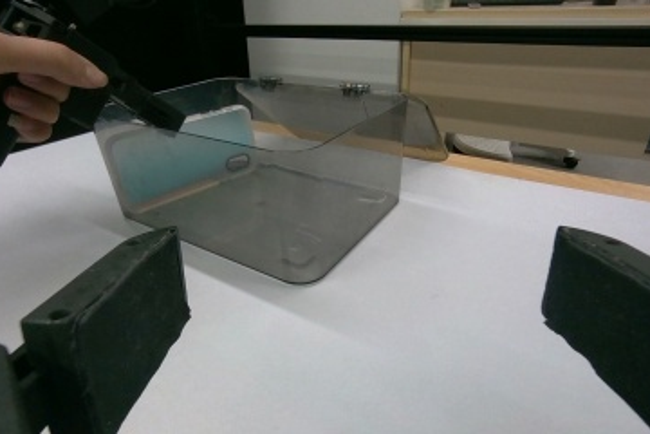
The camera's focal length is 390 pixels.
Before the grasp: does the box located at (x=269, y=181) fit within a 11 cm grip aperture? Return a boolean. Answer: false
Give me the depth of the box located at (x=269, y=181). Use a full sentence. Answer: The box located at (x=269, y=181) has a depth from the camera of 23.7 cm.
